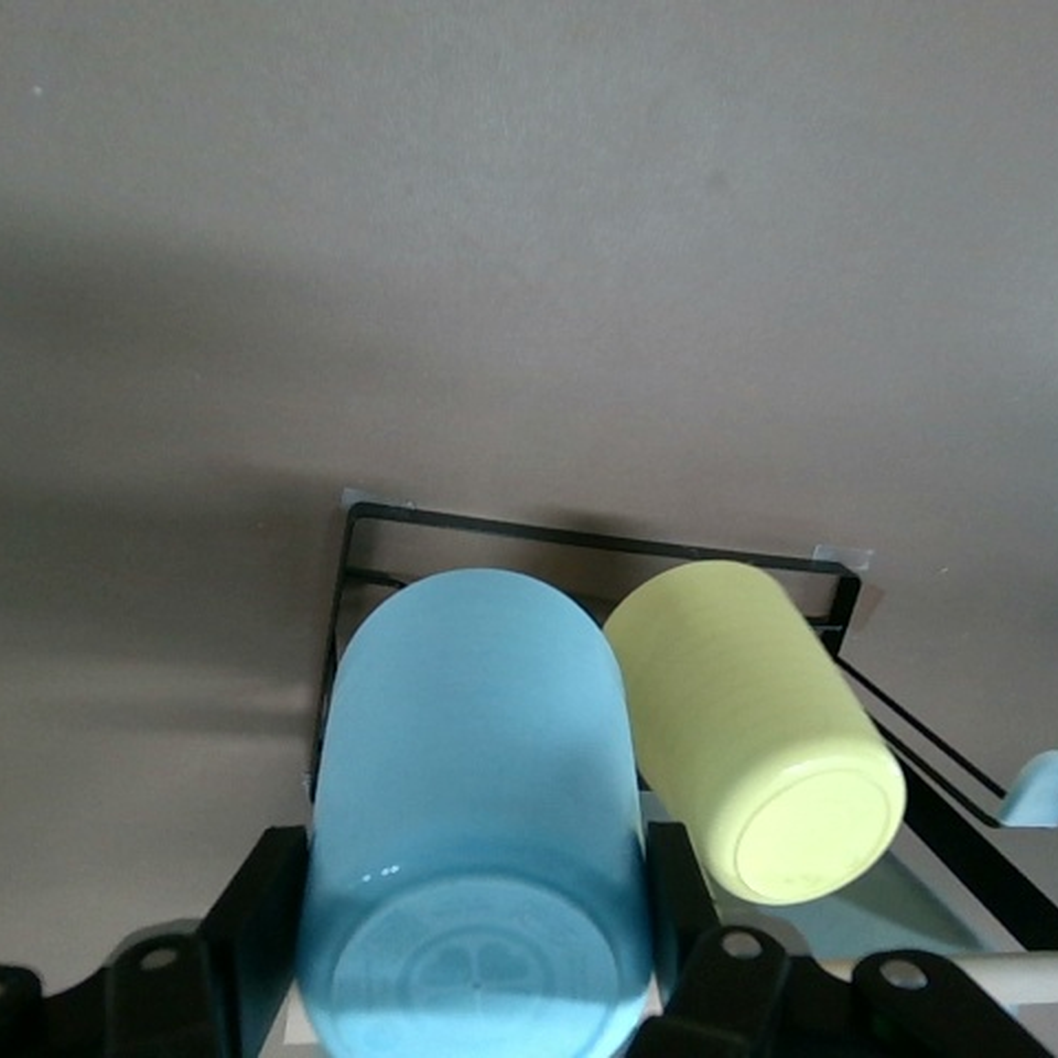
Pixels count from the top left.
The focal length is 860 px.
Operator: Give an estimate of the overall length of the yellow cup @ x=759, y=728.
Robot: 11 centimeters
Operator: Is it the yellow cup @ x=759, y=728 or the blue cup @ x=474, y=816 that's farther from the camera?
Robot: the yellow cup
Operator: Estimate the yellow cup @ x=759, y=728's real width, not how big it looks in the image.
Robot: 7 centimeters
